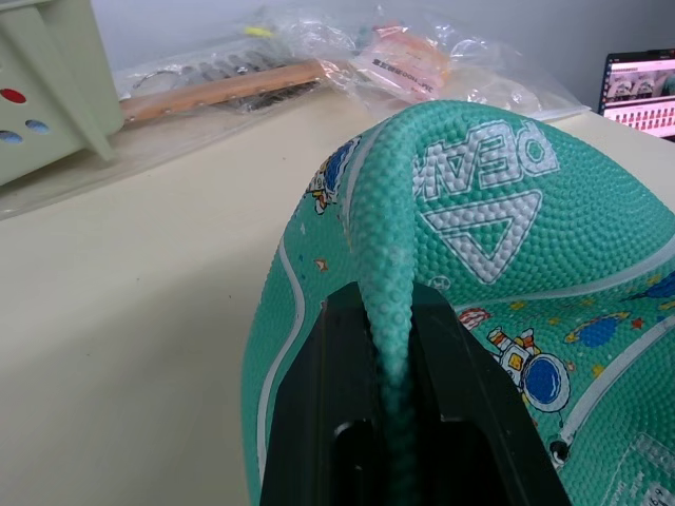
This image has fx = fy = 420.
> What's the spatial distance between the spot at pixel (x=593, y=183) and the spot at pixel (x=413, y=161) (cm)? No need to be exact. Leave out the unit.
6
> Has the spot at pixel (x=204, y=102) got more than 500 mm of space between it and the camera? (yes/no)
No.
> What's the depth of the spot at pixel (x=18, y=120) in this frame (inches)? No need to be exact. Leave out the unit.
9
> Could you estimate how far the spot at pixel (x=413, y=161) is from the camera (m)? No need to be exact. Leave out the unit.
0.09
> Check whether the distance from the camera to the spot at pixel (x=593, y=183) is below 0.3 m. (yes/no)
Yes.
